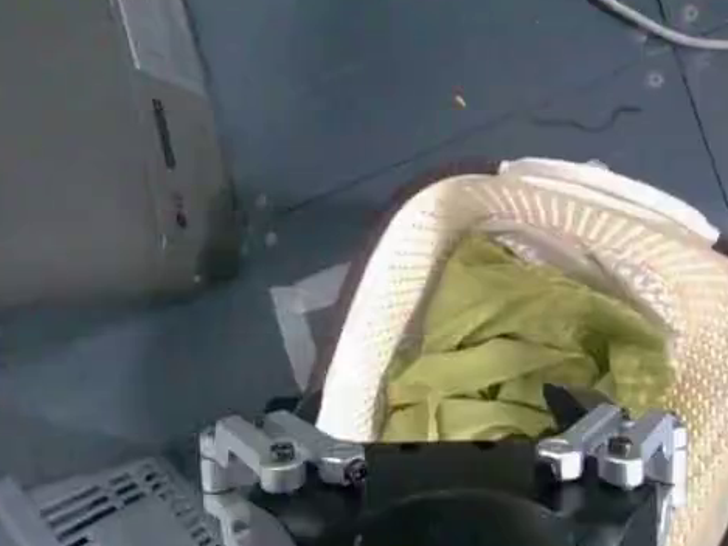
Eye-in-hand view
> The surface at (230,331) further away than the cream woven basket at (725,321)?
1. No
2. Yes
2
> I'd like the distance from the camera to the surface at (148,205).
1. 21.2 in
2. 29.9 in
1
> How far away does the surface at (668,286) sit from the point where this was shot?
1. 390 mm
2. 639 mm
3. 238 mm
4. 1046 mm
1
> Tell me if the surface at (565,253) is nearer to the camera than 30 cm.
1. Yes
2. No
2
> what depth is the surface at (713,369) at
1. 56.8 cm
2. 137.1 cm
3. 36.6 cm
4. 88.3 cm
3
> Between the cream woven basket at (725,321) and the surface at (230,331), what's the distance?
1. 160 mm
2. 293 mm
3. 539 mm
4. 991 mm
3
